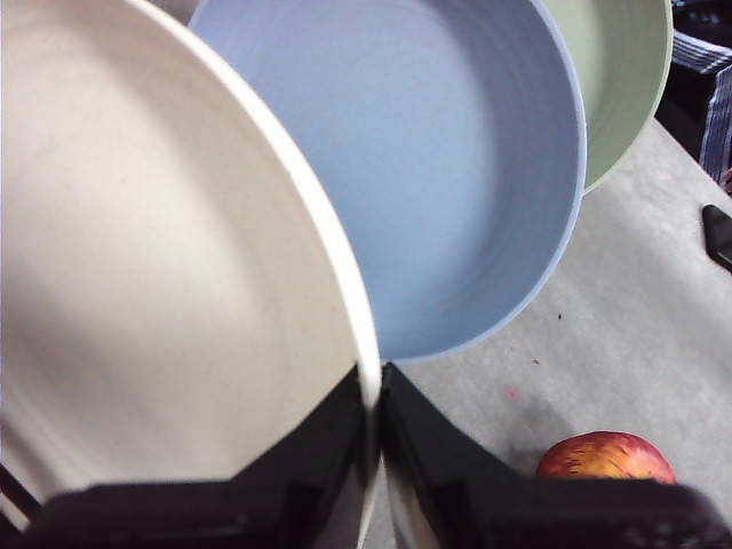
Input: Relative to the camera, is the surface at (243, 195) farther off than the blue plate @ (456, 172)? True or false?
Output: False
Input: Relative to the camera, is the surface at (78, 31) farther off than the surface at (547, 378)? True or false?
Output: False
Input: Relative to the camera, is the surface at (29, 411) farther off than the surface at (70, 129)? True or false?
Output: True
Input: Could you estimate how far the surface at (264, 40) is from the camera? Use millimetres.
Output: 247
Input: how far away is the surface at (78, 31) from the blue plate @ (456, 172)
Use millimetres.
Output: 156
